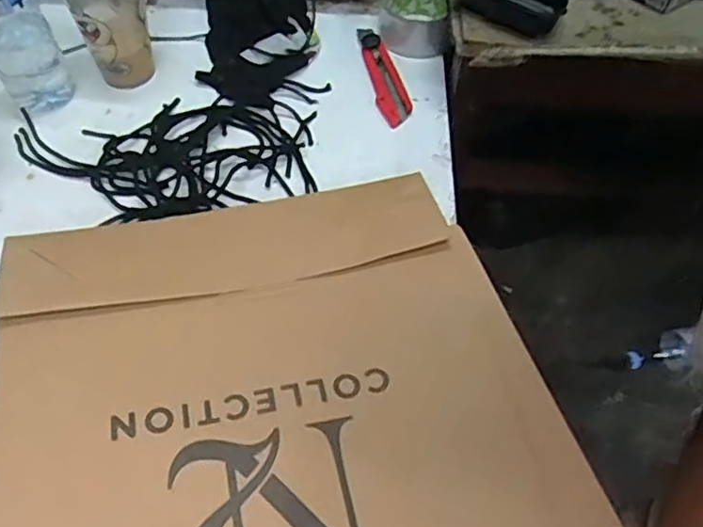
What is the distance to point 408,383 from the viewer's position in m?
0.44

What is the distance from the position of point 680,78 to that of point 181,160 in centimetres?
49.5

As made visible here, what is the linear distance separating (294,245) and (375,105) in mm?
253

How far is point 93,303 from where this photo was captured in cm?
43.2

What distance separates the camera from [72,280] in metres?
0.44

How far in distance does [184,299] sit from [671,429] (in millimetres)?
936

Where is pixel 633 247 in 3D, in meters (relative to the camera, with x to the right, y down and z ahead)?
(0.579, -0.033, 1.306)

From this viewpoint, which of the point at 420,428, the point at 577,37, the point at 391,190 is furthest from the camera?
the point at 577,37

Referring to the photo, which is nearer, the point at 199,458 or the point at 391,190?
the point at 199,458

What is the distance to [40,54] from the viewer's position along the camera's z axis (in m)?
0.59

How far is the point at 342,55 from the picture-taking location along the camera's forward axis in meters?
0.69

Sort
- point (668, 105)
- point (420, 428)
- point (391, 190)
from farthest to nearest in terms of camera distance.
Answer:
point (668, 105)
point (391, 190)
point (420, 428)

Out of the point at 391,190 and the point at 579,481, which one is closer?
the point at 579,481

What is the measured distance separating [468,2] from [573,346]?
971mm

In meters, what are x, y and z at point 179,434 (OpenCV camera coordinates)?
(-0.111, 0.109, 0.397)

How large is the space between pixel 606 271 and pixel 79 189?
1.10m

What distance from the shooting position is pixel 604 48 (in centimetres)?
57.6

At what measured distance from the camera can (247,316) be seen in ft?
1.44

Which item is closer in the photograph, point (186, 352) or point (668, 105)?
point (186, 352)

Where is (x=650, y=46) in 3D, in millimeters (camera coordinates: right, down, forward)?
(274, -200, 576)

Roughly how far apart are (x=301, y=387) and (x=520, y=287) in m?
1.02

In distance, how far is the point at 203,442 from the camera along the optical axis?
396 mm

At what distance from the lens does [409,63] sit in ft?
2.27
